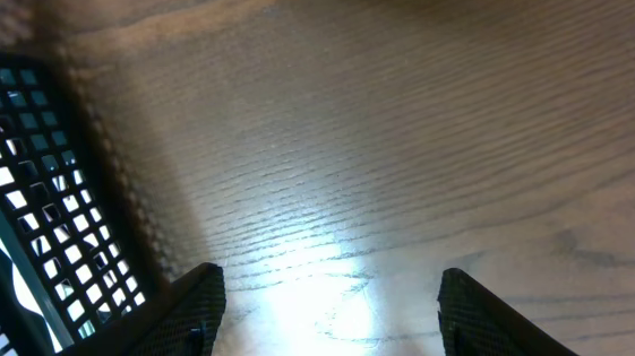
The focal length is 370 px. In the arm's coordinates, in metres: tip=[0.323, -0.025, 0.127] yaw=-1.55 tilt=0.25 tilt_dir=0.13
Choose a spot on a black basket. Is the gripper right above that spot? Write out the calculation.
Black basket: at (46, 194)
Going straight down, the gripper lands at: (336, 175)
Error right in the picture ≈ -0.148 m
Error up in the picture ≈ -0.001 m
Picture right, in the arm's axes = (cos(yaw), sin(yaw)) = (cos(-1.55), sin(-1.55)) = (0.021, -1.000)
Picture up, in the arm's axes = (-sin(yaw), cos(yaw)) = (1.000, 0.021)
Move = error right × picture right + error up × picture up = -0.148 × (0.021, -1.000) + (-0.001) × (1.000, 0.021) = (-0.004, 0.148) m
Target = tip + move = (0.323, -0.025) + (-0.004, 0.148) = (0.319, 0.123) m
Distance to move = √((-0.004)² + 0.148²) = 0.148 m
Lined up (within 0.02 m)? 0.148 ≥ 0.02, so no
